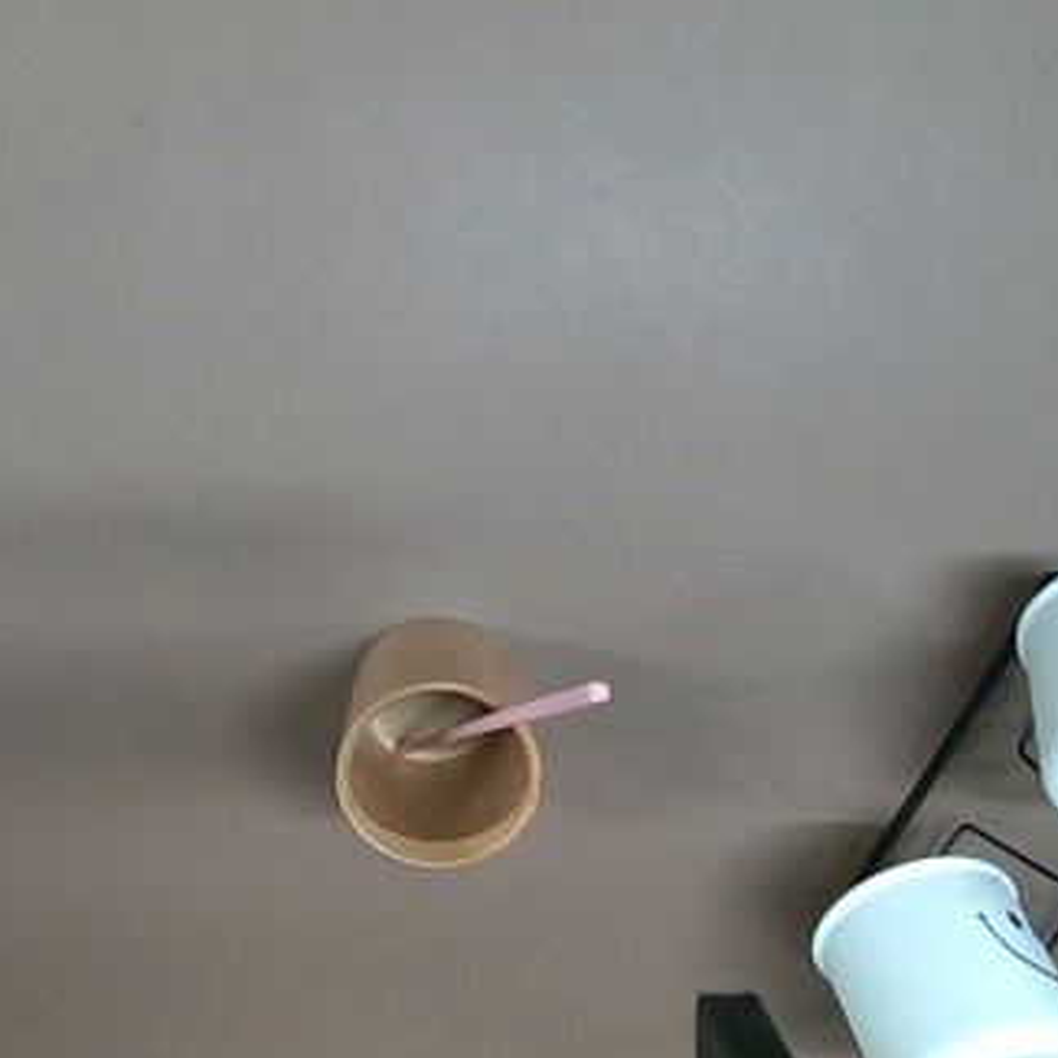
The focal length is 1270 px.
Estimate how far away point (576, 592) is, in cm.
62.3
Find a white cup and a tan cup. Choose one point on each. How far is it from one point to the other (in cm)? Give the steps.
White cup: pixel (981, 1049), depth ≈ 48.4 cm
Tan cup: pixel (445, 804), depth ≈ 56.4 cm
Offset across the image ≈ 21.9 cm
Depth offset = 56.4 - 48.4 = 8.0 cm
Distance = sqrt(offset across the image^2 + depth offset^2) = sqrt(21.9^2 + 8.0^2) = 23.3 cm
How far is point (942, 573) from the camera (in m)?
0.619
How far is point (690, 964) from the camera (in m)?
0.655
